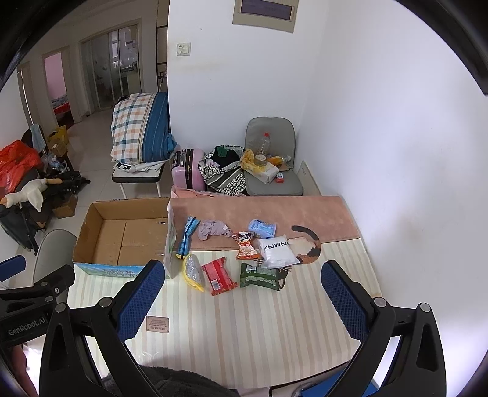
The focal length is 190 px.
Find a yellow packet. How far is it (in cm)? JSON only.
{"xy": [191, 271], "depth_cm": 51.9}
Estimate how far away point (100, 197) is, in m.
1.524
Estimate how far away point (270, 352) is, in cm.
41.9
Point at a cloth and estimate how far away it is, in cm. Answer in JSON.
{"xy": [213, 230], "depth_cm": 65.6}
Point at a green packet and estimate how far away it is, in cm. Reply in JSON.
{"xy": [262, 276], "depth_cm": 55.2}
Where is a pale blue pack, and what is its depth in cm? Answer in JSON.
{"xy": [262, 227], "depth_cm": 68.7}
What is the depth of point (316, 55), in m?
0.867
